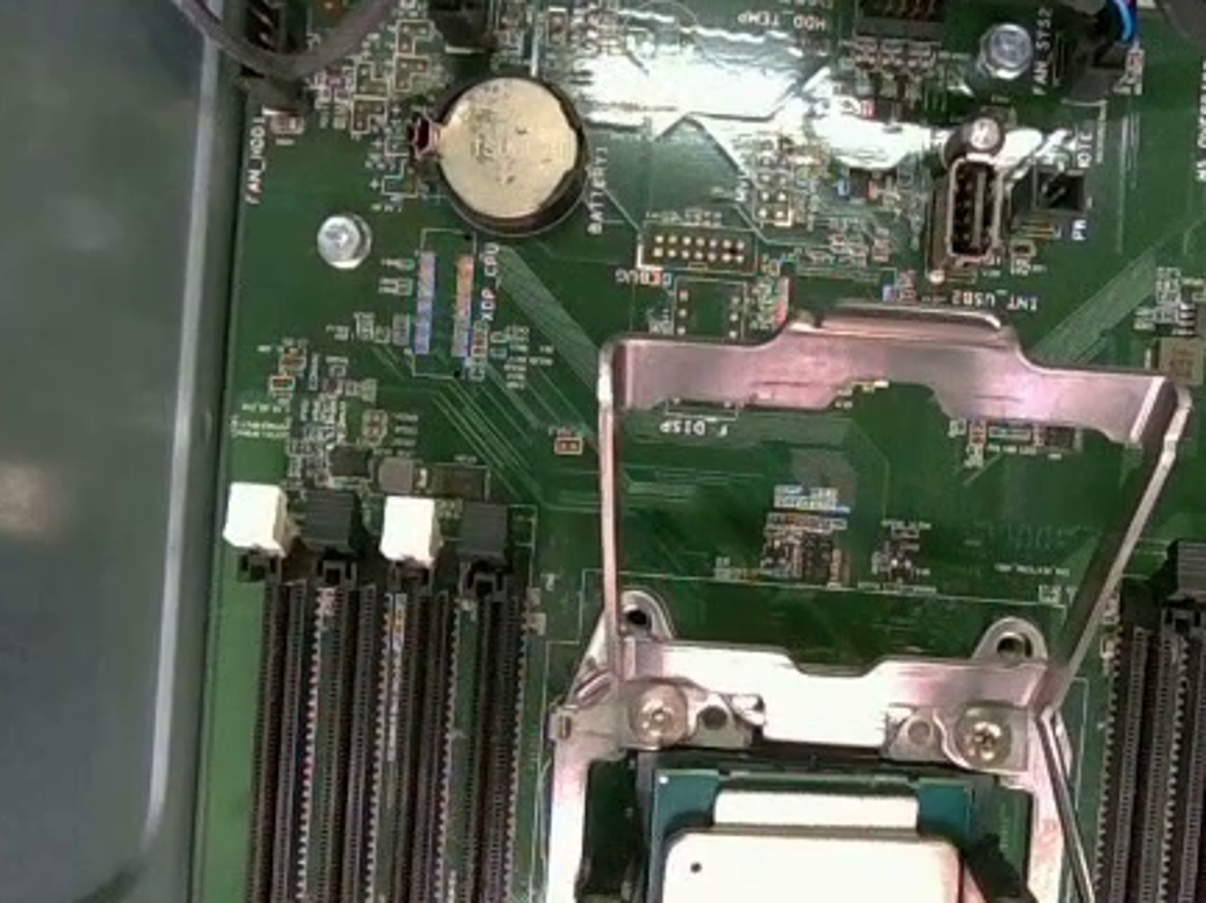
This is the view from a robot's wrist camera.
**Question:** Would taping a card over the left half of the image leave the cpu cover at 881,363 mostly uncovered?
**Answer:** Yes

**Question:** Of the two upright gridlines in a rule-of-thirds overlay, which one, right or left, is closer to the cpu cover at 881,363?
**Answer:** Right

